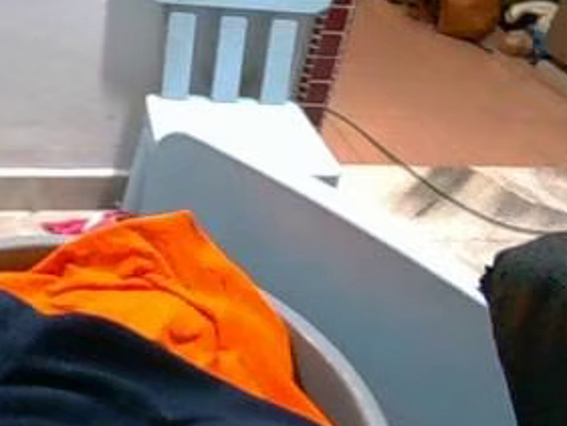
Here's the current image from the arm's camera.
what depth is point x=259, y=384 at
46.9 centimeters from the camera.
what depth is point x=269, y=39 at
It's roughly 146.7 centimeters from the lens.
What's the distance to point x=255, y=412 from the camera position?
The camera is 39.3 centimeters from point x=255, y=412.
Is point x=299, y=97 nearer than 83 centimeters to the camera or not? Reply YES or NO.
NO
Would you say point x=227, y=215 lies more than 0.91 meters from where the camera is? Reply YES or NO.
NO
